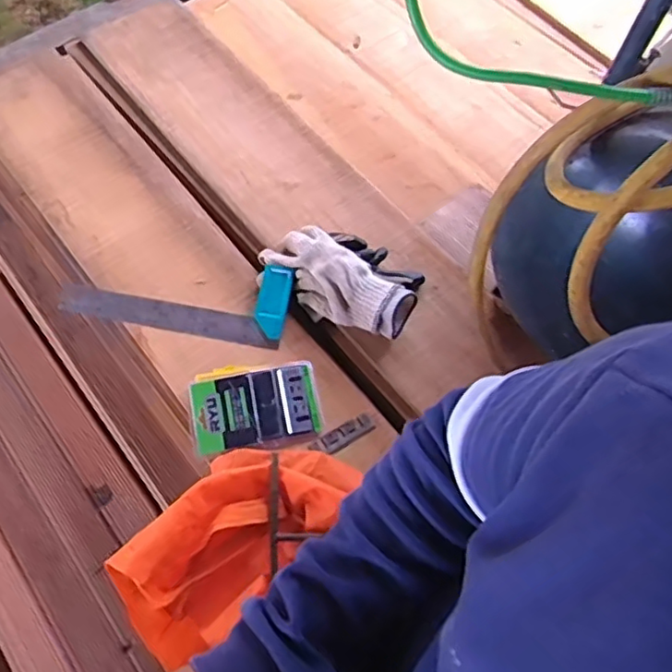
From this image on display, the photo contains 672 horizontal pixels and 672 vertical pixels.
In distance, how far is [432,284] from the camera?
0.832 m

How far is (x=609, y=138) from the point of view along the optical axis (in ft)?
1.714

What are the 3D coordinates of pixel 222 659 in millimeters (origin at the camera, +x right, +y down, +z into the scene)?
(-73, 206, 386)

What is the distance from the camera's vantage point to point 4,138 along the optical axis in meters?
0.958

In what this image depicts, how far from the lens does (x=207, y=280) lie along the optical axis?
83.8 cm

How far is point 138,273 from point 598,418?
73.2 cm

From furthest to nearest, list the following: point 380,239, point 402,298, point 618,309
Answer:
1. point 380,239
2. point 402,298
3. point 618,309

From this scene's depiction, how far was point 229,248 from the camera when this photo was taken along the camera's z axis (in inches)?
33.66

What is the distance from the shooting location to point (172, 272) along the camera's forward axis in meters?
0.845

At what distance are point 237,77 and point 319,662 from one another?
0.912 meters

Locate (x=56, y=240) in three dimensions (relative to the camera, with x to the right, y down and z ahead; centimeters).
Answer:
(-41.0, -14.0, 89.1)

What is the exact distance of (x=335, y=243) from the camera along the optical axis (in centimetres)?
80.2

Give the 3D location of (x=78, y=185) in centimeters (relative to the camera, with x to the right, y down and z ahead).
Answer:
(-38.8, -22.8, 91.6)

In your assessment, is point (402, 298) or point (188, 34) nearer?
point (402, 298)

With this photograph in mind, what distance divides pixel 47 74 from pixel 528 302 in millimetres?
875

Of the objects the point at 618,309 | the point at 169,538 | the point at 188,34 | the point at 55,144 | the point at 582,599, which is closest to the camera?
the point at 582,599

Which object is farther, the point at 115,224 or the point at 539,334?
the point at 115,224

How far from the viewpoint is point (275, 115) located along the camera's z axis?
3.174ft

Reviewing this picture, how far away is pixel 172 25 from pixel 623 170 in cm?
87.1

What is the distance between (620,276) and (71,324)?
769 millimetres

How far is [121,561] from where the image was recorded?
2.014 ft

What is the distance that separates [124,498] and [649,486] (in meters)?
0.921

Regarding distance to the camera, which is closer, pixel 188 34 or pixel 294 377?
pixel 294 377
